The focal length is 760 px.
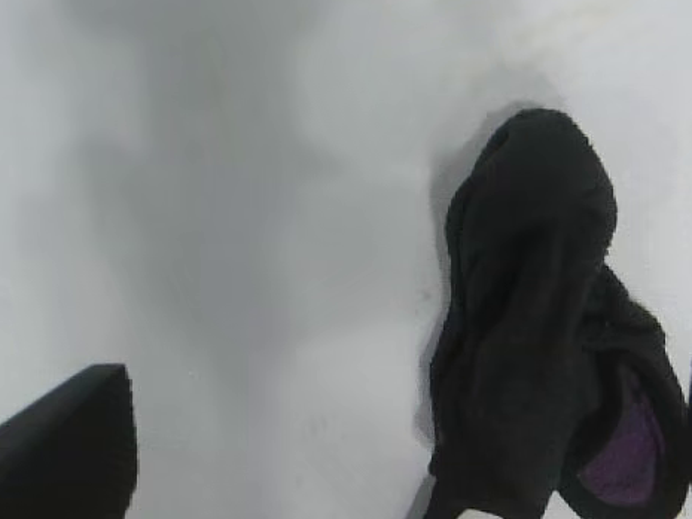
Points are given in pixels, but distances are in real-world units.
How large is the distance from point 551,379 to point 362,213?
8.5 centimetres

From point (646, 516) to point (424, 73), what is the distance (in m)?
0.153

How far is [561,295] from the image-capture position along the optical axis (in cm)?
21.6

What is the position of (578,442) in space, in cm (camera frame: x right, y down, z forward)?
(7.0, 5.5, 23.0)

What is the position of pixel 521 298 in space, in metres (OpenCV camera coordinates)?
(0.051, 0.011, 0.219)

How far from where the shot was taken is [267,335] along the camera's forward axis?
27.6cm

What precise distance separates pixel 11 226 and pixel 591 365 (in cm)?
22.3

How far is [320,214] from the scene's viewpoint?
266 millimetres

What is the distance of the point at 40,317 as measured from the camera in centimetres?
30.7

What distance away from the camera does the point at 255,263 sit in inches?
10.84

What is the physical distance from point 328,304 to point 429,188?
54mm

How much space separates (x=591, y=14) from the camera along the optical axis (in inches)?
8.68

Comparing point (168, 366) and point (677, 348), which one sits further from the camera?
point (168, 366)

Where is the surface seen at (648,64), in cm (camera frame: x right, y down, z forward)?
(8.9, -5.7, 21.7)

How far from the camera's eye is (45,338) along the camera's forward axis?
307mm

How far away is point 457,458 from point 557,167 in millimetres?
95

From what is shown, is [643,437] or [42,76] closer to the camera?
[643,437]

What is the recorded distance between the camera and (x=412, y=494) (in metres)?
0.262

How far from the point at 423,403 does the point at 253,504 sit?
7.5cm

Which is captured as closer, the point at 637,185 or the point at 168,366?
the point at 637,185

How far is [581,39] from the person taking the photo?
0.732ft
